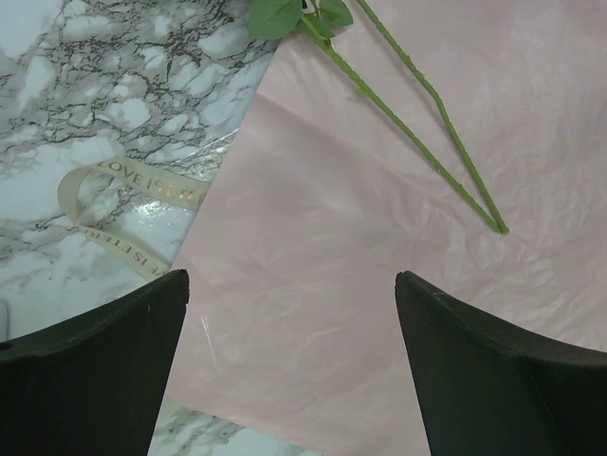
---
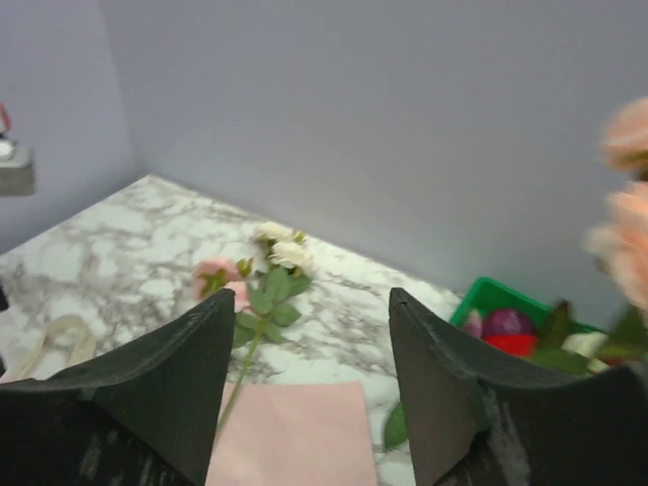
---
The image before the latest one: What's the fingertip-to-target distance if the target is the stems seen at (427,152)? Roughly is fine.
Approximately 22 cm.
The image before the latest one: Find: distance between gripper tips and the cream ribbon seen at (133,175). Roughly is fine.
Approximately 20 cm.
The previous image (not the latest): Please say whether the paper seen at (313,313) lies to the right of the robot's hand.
Yes.
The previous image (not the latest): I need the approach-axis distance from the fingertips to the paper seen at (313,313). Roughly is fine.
Approximately 8 cm.
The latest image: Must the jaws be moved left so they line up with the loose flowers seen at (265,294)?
Yes.
